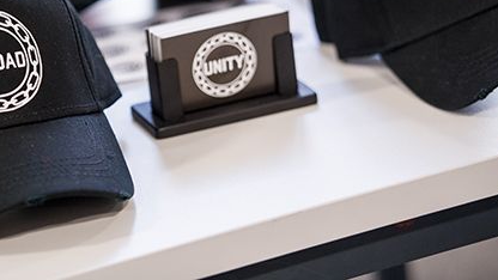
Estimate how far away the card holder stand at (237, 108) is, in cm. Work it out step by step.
Edges: (137, 123), (315, 92)
True size ≈ 11.6 cm
Size in the image = √((315 - 137)² + (123 - 92)²) = 181 px
Focal length ≈ 1780 px
Depth = focal length · true size / size in the image = 1780 · 11.6 / 181 = 114.1 cm
